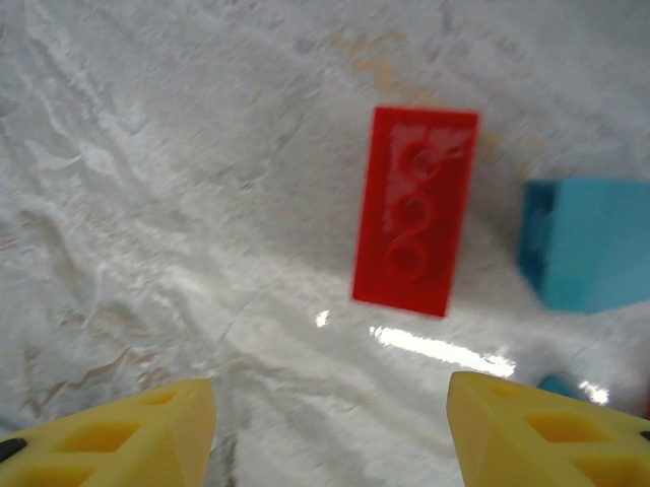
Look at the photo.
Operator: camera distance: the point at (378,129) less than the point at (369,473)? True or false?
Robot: True.
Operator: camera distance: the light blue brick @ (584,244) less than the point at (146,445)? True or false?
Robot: False.
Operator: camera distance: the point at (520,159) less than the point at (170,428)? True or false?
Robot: False.
